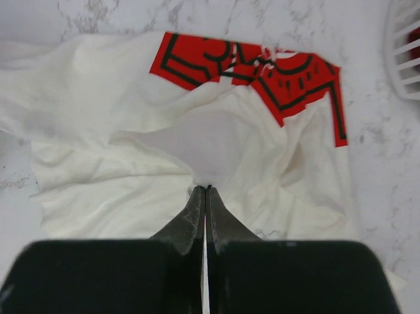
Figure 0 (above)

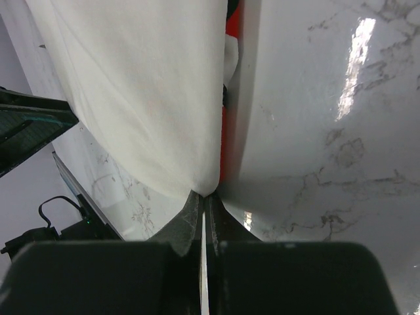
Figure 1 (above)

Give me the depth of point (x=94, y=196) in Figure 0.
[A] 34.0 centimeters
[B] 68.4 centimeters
A
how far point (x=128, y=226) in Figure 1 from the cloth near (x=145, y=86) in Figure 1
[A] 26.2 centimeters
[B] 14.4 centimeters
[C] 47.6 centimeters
A
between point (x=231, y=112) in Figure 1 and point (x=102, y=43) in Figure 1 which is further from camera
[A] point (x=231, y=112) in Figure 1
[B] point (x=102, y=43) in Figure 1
B
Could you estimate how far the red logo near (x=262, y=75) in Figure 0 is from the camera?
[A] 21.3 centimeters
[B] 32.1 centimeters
B
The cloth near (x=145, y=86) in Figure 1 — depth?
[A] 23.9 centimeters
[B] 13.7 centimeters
B
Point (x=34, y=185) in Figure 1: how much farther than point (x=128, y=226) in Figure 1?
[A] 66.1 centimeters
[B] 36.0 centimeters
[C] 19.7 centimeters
B
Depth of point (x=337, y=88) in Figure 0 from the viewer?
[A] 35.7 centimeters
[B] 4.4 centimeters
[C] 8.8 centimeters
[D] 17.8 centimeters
A
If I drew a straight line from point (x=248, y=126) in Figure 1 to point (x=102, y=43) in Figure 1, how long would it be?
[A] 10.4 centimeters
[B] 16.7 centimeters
A
